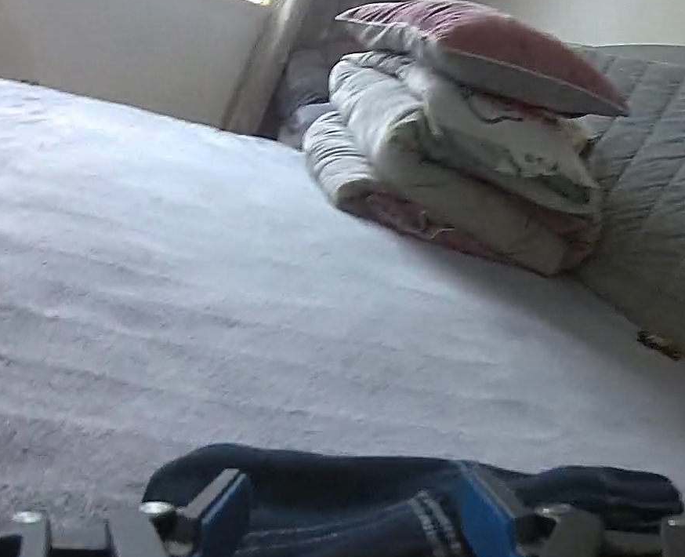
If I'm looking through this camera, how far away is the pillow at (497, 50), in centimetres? The pillow at (497, 50) sits about 87.9 centimetres away.
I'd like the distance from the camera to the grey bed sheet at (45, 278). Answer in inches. Estimated at 15.2 inches.
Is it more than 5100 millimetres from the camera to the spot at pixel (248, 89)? no
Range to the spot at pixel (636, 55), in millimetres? The depth is 1278 millimetres.
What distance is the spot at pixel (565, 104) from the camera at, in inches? Its depth is about 38.5 inches.
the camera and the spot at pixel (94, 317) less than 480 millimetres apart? yes
